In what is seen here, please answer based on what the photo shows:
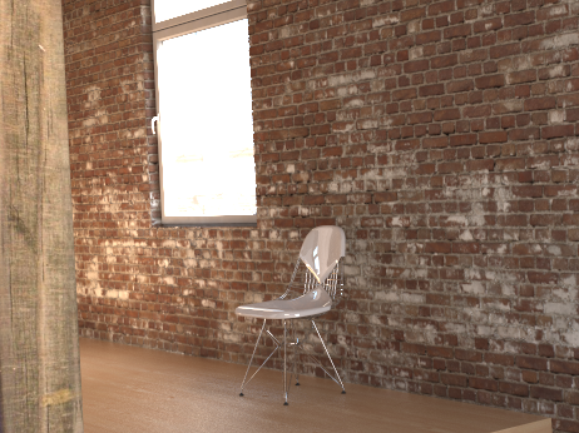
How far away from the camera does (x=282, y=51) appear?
657 centimetres

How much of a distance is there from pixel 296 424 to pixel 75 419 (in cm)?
170

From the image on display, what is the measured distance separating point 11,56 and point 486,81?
255 centimetres

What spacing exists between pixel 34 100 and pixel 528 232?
253 centimetres

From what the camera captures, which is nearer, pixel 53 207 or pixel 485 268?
pixel 53 207

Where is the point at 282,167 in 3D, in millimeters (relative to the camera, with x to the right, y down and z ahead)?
(-42, -297, 6630)

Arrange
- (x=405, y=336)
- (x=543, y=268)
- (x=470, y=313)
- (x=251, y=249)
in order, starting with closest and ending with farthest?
(x=543, y=268), (x=470, y=313), (x=405, y=336), (x=251, y=249)

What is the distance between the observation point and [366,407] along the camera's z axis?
5.55 meters

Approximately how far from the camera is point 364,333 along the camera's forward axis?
6124 millimetres

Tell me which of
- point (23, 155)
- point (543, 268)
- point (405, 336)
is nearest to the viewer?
point (23, 155)

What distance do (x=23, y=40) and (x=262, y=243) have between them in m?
3.39

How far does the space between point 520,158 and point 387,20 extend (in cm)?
115

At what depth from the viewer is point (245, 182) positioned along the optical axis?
7.10 m

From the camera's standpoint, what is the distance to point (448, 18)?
5500mm

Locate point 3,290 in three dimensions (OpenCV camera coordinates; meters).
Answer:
(-0.93, 0.24, 3.55)

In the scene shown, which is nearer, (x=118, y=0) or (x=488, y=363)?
(x=488, y=363)

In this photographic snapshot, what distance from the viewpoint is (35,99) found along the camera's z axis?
11.9ft

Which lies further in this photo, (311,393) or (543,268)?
(311,393)

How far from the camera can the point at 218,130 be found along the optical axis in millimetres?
7311

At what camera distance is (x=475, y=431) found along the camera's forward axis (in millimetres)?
4924

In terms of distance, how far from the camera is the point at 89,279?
870 centimetres

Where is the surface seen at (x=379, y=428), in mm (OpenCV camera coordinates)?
(412, 966, 5056)

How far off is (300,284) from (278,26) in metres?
1.54
